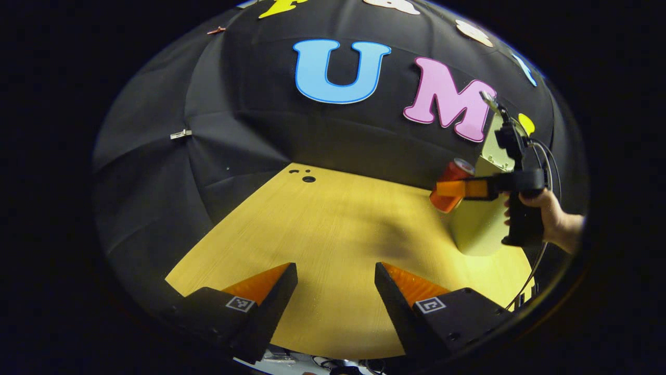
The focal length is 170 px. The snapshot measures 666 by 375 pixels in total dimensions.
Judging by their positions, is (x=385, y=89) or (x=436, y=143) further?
(x=436, y=143)

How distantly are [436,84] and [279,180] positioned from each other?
2.384ft

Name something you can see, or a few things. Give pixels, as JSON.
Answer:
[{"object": "pale green bin", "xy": [478, 224]}]

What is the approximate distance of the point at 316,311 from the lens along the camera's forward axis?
222 millimetres

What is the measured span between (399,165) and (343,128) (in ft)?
0.92

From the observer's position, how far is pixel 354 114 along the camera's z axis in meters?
0.53

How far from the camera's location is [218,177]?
2.081 feet

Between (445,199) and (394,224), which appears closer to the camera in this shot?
(445,199)

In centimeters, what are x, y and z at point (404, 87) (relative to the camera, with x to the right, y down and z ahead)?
(24.1, -40.0, 41.7)

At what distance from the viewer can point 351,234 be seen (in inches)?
16.84

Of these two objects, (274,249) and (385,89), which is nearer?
(274,249)

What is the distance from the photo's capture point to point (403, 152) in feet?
1.94

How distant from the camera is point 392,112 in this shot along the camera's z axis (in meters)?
0.49

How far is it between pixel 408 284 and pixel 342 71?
62.2 cm

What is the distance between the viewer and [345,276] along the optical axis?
0.30 m

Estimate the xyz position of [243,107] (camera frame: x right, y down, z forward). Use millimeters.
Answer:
(-375, -410, 543)

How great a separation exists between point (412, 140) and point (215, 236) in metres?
0.72

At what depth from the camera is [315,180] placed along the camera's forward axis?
26.74 inches
